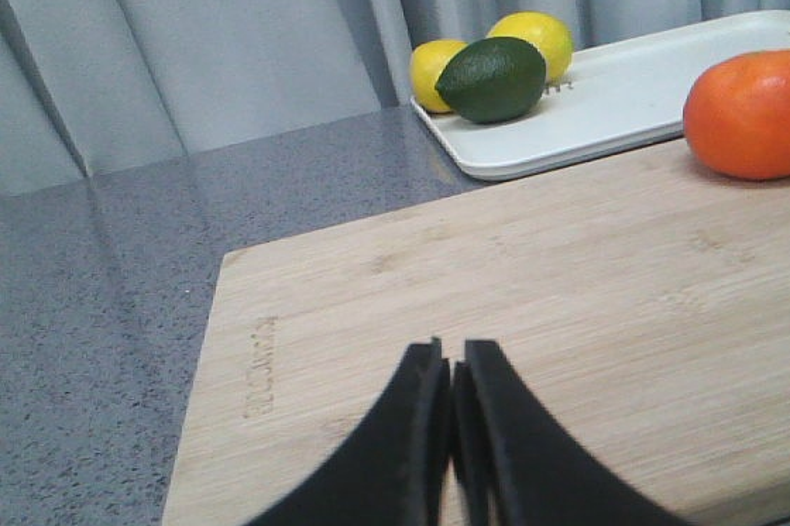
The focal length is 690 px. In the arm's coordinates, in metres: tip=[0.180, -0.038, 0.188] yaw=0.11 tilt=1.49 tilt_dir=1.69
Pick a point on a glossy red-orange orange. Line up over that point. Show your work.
Glossy red-orange orange: pixel (765, 114)
Where the gripper would land: below the image
Offset right in the image: about 0.138 m
Offset up in the image: about 0.206 m
Image right, in the arm's axes = (cos(yaw), sin(yaw)) = (cos(0.11), sin(0.11)) = (0.994, 0.110)
Image up, in the arm's axes = (-sin(yaw), cos(yaw)) = (-0.110, 0.994)
Move = offset right * image right + offset up * image up = 0.138 * (0.994, 0.110) + 0.206 * (-0.110, 0.994) = (0.115, 0.220) m
Goal = tip + move = (0.180, -0.038) + (0.115, 0.220) = (0.295, 0.182) m
Length of the move = sqrt(0.115^2 + 0.220^2) = 0.248 m
Already lined up (within 0.02 m)? 0.248 >= 0.02, so no
